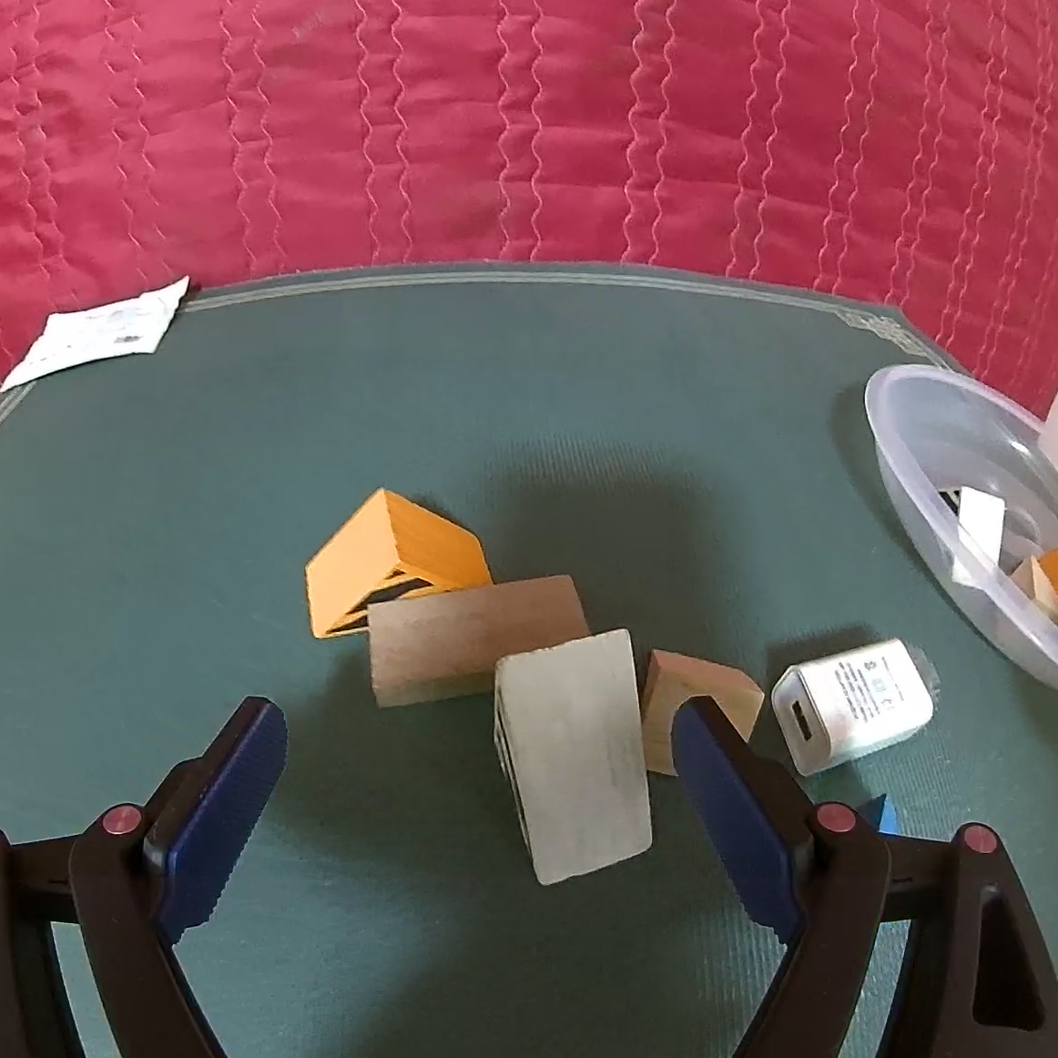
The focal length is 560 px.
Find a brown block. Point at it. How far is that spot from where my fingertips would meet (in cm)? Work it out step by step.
Where the fingertips would meet: at (481, 693), depth: about 13.1 cm
Brown block: at (435, 645), depth: about 14.5 cm
Forward = object depth - fingertip depth = 14.5 - 13.1 = 1.4 cm
Right of the fingertips: about -1.2 cm
Down from the fingertips: about -0.9 cm
Total distance = sqrt(forward^2 + right^2 + down^2) = sqrt(1.4^2 + (-1.2)^2 + (-0.9)^2) = 2.1 cm
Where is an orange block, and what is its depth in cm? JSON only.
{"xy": [390, 551], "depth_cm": 14.9}
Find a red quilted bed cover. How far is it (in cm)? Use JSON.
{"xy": [795, 140], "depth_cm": 32.1}
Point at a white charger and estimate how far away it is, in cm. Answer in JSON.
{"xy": [855, 703], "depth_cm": 12.1}
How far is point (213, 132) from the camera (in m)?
0.29
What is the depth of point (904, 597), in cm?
17.1
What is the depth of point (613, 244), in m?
0.39
